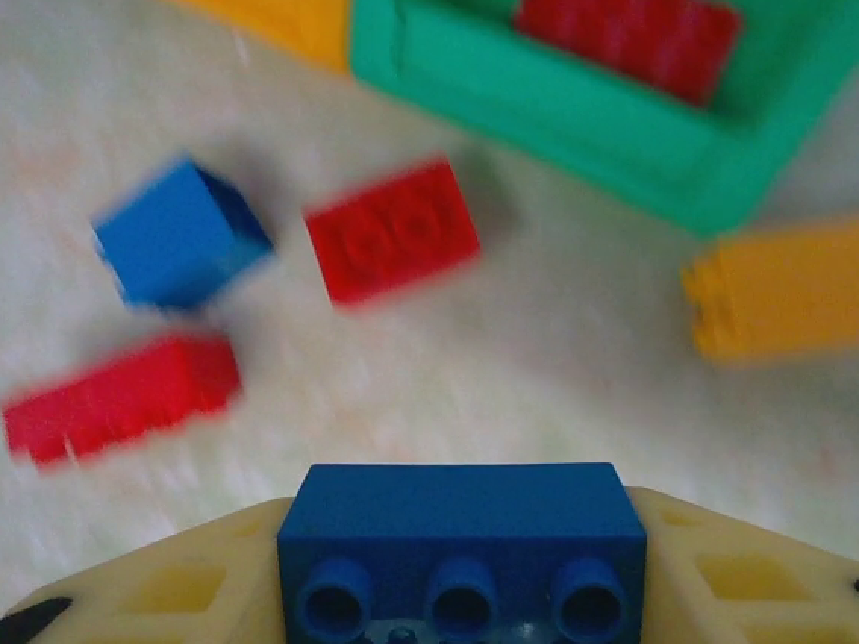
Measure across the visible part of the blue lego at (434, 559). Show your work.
Real size: about 4.7 cm
Edge pixels: (279, 559), (644, 559)
Size in the image = 644 - 279 = 365 px
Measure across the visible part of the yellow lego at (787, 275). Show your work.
Real size: about 3.2 cm
Edge pixels: (779, 230), (801, 354)
Size in the image = sqrt((801 - 779)^2 + (354 - 230)^2) = 126 px
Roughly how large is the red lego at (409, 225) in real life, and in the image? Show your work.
Real size: about 4.8 cm
Edge pixels: (318, 262), (465, 204)
Size in the image = sqrt((465 - 318)^2 + (262 - 204)^2) = 158 px
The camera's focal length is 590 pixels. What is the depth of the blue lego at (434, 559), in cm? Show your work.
Distance = focal length * real size / size in the image = 590 * 4.7 / 365 = 7.6 cm
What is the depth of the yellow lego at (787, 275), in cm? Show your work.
Distance = focal length * real size / size in the image = 590 * 3.2 / 126 = 15.0 cm
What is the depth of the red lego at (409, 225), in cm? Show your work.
Distance = focal length * real size / size in the image = 590 * 4.8 / 158 = 17.9 cm
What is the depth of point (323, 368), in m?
0.20
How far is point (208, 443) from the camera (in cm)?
20.1
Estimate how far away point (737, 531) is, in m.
0.08
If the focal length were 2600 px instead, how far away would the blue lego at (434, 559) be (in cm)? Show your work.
Distance = focal length * real size / size in the image = 2600 * 4.7 / 365 = 33.5 cm
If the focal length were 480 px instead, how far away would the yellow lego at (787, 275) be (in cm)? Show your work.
Distance = focal length * real size / size in the image = 480 * 3.2 / 126 = 12.2 cm
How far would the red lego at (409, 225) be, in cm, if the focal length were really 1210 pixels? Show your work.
Distance = focal length * real size / size in the image = 1210 * 4.8 / 158 = 36.8 cm
